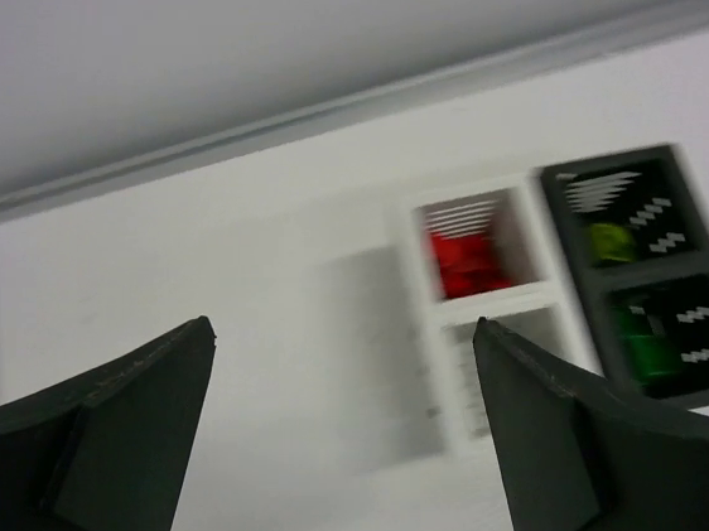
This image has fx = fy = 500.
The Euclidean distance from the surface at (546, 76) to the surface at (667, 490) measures 57 cm.
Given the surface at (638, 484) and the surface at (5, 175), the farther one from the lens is the surface at (5, 175).
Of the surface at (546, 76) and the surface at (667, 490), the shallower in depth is the surface at (667, 490).
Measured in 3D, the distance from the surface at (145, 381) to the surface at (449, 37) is 54 cm.
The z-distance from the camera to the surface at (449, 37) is 54 cm.
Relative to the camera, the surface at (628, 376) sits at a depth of 32 cm.
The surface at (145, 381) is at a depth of 10 cm.
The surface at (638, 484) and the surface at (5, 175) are 64 cm apart.
